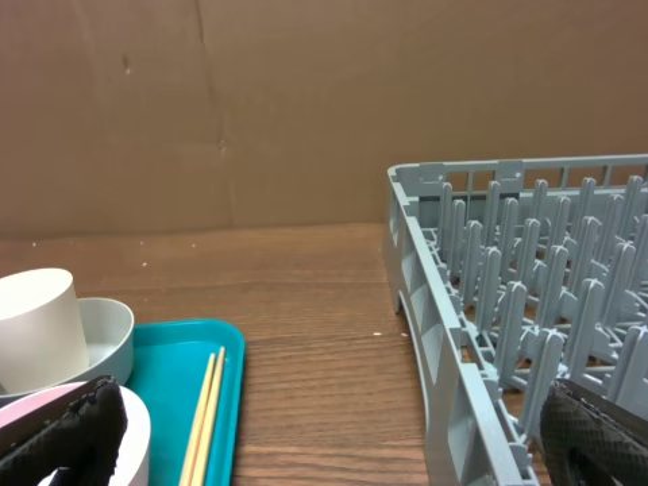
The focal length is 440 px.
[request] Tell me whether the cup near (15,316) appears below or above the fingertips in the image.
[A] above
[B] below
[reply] A
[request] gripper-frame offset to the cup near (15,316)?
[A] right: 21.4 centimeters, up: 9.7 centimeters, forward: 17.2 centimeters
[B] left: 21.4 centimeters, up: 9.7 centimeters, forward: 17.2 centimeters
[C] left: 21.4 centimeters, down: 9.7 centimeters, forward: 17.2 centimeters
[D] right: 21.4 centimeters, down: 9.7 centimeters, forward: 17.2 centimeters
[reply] C
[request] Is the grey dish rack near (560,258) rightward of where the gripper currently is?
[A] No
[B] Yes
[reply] B
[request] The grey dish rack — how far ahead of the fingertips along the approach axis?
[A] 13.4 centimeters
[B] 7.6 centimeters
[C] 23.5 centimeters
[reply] C
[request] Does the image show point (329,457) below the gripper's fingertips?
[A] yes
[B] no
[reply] A
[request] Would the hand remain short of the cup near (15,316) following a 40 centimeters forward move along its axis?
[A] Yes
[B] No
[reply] B
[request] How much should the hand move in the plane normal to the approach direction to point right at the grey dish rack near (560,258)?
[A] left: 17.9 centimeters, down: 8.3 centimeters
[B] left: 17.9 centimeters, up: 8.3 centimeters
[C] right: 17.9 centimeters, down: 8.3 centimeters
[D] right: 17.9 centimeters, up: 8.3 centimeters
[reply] C
